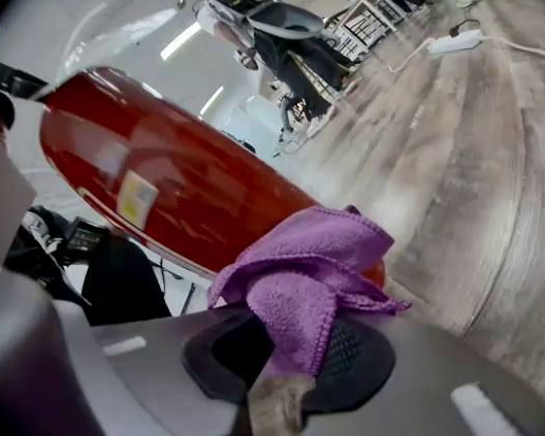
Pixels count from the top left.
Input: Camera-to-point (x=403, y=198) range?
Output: Approx. 176 mm
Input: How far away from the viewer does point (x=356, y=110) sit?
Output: Approx. 544 mm
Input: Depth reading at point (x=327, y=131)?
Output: Approx. 744 mm
